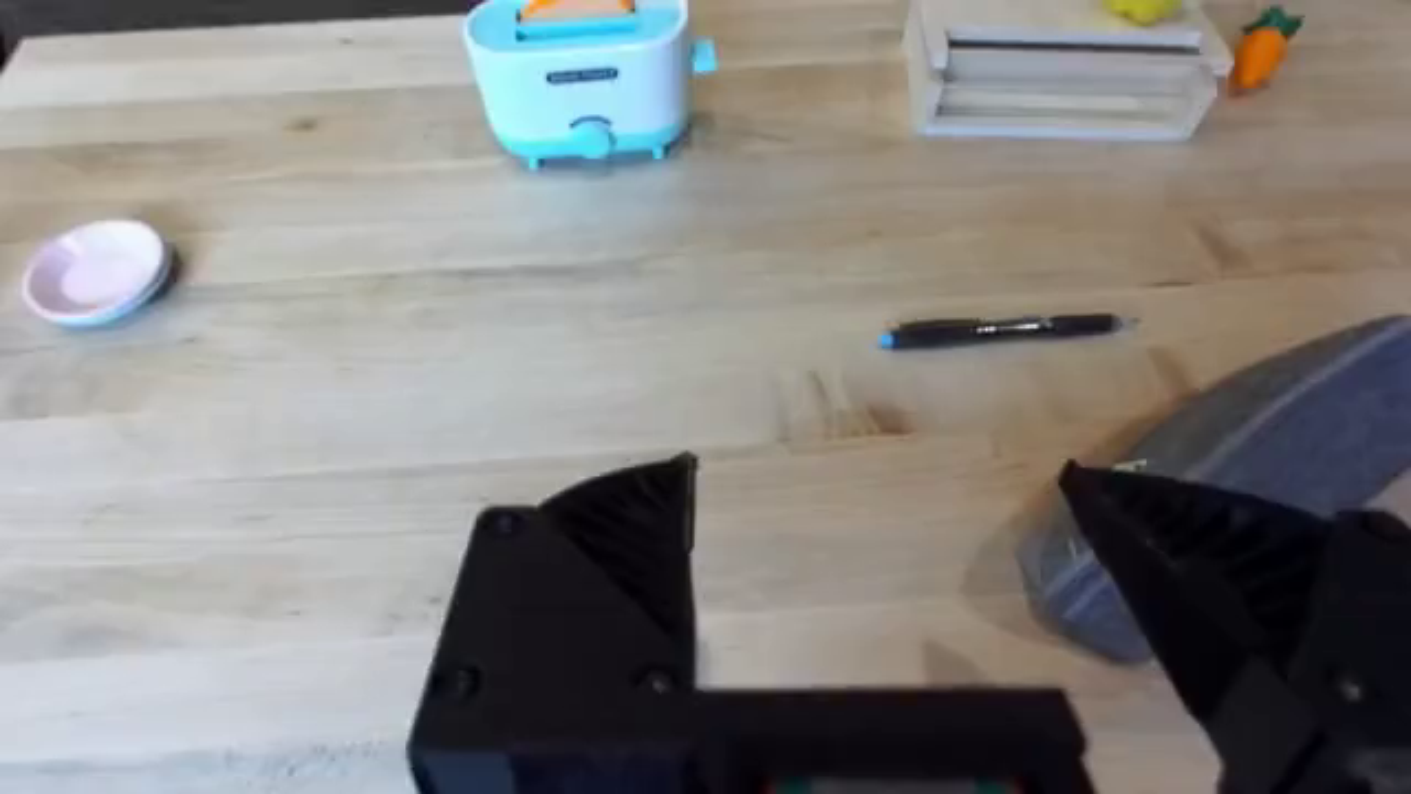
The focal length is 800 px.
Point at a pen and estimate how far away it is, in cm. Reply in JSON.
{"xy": [1008, 331], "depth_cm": 45.4}
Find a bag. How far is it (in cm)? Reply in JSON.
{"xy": [1277, 451], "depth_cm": 32.6}
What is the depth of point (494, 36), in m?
0.47
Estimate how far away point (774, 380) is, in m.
0.44
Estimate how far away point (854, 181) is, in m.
0.53
